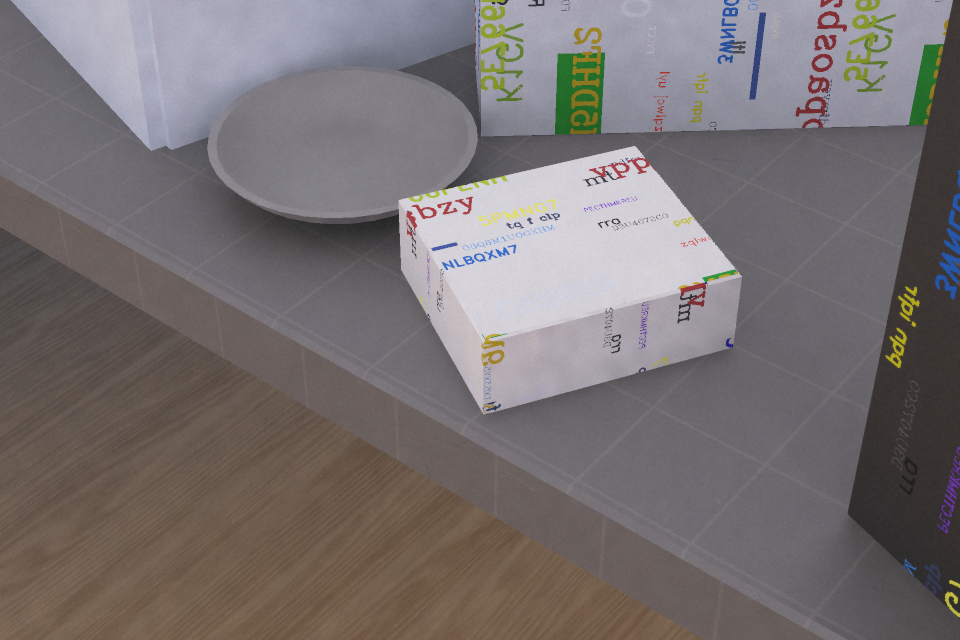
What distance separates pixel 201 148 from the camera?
1.917 feet

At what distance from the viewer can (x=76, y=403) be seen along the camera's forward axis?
137.8 cm

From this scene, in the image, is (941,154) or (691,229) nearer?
(941,154)

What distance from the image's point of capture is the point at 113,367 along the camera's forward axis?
1.412 meters

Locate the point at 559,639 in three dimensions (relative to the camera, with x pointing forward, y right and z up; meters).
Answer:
(1.190, 0.057, -0.228)

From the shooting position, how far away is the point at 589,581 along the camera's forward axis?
4.039 feet

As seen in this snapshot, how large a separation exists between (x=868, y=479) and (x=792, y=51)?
19.1cm

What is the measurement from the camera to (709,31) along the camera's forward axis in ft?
1.854

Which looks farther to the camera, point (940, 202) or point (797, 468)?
point (797, 468)

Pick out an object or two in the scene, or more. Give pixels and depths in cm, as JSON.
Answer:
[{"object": "box", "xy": [566, 277], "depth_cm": 48.3}]

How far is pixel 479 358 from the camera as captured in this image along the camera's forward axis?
18.49 inches

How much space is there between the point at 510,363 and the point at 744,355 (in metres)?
0.077

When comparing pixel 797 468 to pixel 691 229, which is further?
pixel 691 229

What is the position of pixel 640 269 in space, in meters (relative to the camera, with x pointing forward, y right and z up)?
(0.486, 0.047, 0.015)

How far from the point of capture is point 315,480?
4.300 ft

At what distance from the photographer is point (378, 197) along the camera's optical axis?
21.86 inches

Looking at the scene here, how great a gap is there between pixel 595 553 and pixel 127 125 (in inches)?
9.65

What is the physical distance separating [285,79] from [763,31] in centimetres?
16.7
